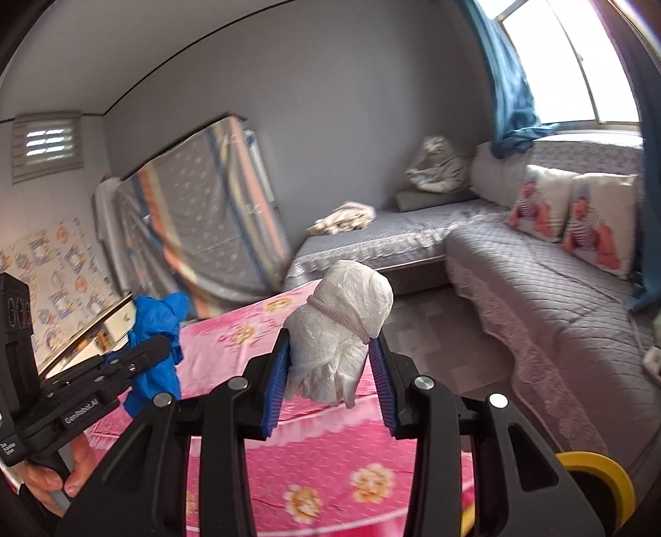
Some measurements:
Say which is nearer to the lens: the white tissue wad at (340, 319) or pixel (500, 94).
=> the white tissue wad at (340, 319)
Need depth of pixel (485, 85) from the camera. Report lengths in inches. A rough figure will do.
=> approximately 65 in
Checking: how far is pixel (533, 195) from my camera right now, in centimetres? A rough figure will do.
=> approximately 95 cm
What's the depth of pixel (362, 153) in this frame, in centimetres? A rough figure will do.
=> approximately 217 cm
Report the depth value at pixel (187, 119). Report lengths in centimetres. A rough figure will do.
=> approximately 206 cm
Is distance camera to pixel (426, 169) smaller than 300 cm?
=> yep
